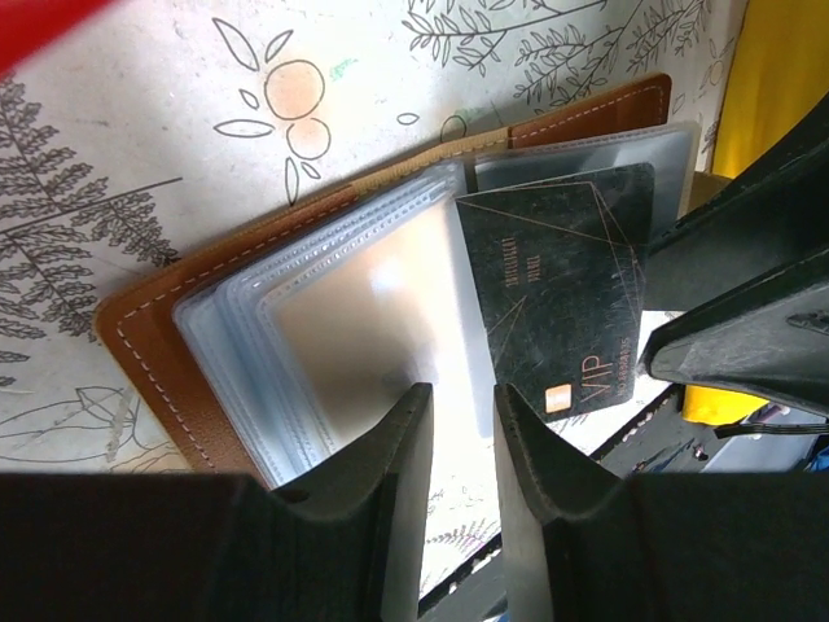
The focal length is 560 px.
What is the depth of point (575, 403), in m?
0.181
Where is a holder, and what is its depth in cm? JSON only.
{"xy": [148, 332], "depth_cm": 10.2}
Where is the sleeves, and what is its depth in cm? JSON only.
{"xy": [463, 397], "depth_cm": 16.8}
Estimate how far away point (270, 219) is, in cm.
11.7
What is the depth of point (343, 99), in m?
0.117
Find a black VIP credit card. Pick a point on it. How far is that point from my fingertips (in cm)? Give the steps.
Where the fingertips would meet: at (464, 387), depth ≈ 14.9 cm
Black VIP credit card: at (556, 285), depth ≈ 15.2 cm
Ahead = object depth - fingertip depth = 15.2 - 14.9 = 0.3 cm
Right of the fingertips ≈ 2.5 cm
Down from the fingertips ≈ -2.7 cm
Total distance = √(ahead² + right² + down²) = √(0.3² + 2.5² + (-2.7)²) = 3.7 cm
